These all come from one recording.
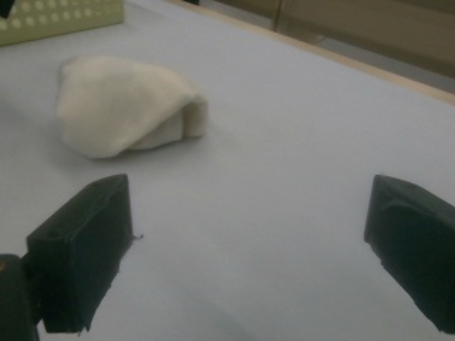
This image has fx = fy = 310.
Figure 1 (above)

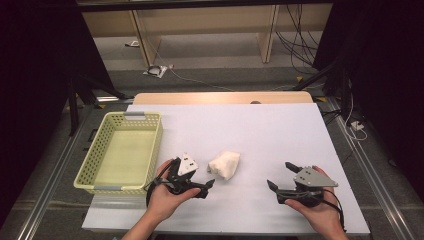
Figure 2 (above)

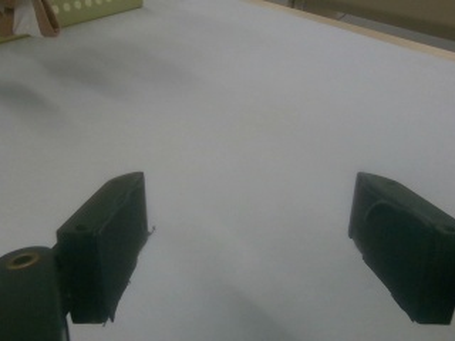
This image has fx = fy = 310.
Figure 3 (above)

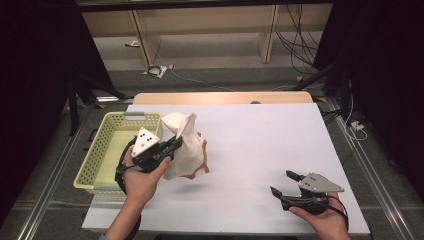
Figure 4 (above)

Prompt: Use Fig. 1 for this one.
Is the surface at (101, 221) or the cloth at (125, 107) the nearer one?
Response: It looks like the surface at (101, 221) is nearer.

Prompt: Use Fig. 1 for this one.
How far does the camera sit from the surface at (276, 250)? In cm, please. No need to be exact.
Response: The camera is 18 centimeters from the surface at (276, 250).

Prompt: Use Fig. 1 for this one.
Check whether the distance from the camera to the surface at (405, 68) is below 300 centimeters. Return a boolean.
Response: true

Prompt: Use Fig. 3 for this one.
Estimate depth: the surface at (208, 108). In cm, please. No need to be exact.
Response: 27 centimeters.

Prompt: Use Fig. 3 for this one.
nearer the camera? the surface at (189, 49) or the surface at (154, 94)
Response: The surface at (154, 94) is in front.

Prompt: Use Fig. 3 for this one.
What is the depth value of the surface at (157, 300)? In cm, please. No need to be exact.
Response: I'd estimate 14 centimeters.

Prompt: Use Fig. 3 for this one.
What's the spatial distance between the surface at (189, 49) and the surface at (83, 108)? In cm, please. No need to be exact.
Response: The distance is about 15 centimeters.

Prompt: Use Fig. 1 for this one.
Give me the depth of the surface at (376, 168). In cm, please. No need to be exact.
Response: Roughly 25 centimeters.

